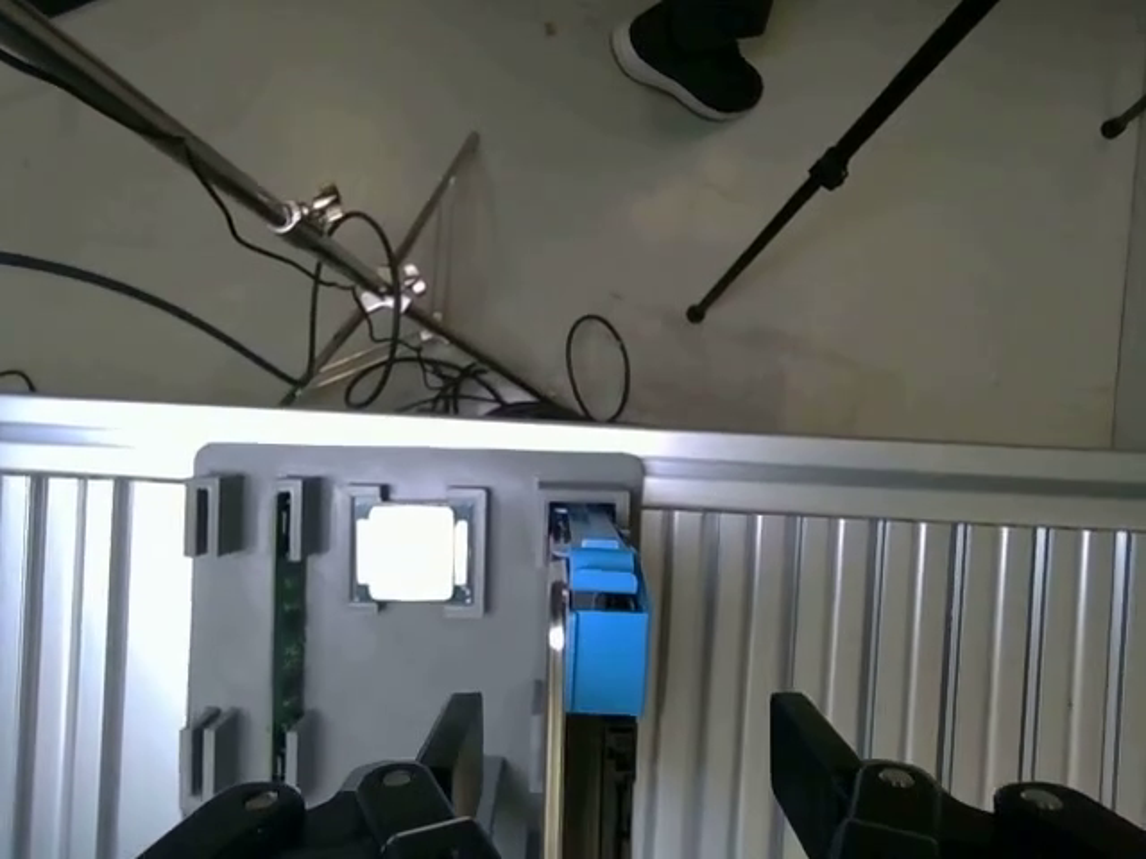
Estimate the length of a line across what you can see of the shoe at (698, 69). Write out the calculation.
Real span: about 25.9 cm
Edges: (620, 29), (758, 100)
Span in pixels = sqrt((758 - 620)^2 + (100 - 29)^2) = 155 px
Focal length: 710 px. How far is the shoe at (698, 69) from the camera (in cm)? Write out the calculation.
Distance from the camera = focal length * real span / span in pixels = 710 * 25.9 / 155 = 118.6 cm
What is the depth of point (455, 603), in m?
0.32
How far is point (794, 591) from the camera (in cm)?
33.6
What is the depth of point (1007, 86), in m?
1.20
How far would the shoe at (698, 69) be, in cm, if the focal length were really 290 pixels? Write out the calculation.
Distance from the camera = focal length * real span / span in pixels = 290 * 25.9 / 155 = 48.5 cm
